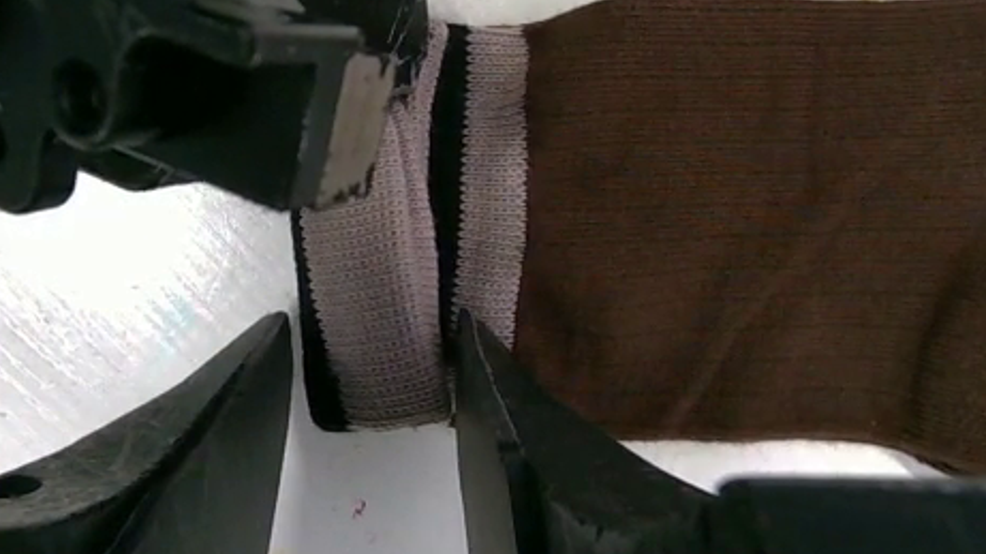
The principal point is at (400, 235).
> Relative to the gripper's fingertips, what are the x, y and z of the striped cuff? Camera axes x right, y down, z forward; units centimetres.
(1.0, -1.6, -0.5)
